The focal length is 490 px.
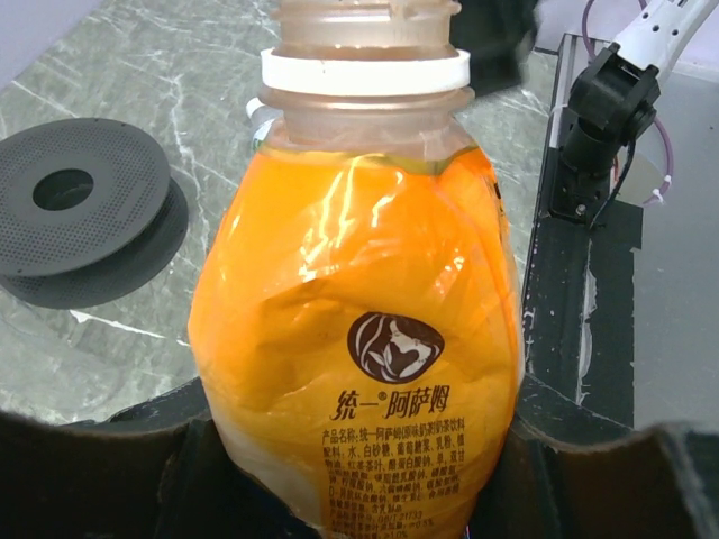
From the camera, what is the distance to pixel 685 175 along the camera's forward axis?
1.954 feet

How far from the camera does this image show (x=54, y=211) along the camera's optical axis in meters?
0.48

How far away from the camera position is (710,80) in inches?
27.72

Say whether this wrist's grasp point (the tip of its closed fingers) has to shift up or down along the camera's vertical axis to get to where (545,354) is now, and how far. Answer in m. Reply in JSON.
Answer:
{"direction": "down", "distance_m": 0.066}

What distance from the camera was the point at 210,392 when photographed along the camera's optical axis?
70 millimetres

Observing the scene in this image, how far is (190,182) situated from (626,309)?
1.683 feet

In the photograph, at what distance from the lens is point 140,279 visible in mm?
514

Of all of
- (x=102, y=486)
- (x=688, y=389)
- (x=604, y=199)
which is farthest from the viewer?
(x=604, y=199)

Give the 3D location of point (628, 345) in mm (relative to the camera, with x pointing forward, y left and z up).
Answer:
(469, -274, -77)

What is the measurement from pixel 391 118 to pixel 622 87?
0.53 metres

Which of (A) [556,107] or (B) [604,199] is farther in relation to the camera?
(A) [556,107]

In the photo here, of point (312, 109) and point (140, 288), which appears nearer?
point (312, 109)

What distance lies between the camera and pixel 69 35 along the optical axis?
741 millimetres

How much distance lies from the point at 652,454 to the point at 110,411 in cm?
49.2

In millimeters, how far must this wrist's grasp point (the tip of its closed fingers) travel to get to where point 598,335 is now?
406

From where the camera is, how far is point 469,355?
0.06 metres

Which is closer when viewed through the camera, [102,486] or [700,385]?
[102,486]

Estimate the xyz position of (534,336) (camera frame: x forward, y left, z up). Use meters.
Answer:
(0.479, -0.178, -0.068)

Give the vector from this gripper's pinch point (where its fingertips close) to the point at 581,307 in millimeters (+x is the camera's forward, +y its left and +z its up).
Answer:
(345, -228, -21)

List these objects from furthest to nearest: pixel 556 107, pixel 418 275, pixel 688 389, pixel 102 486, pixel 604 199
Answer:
pixel 556 107, pixel 604 199, pixel 688 389, pixel 418 275, pixel 102 486

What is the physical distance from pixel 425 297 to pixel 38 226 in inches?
20.27

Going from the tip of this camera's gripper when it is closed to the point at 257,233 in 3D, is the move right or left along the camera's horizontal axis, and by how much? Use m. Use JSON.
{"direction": "left", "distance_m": 0.021}

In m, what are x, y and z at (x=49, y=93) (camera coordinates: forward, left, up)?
(0.673, 0.406, 0.232)

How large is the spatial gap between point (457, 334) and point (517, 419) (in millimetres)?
24

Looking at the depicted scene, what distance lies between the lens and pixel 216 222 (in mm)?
559

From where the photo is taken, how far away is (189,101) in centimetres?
66.6

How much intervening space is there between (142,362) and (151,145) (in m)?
0.23
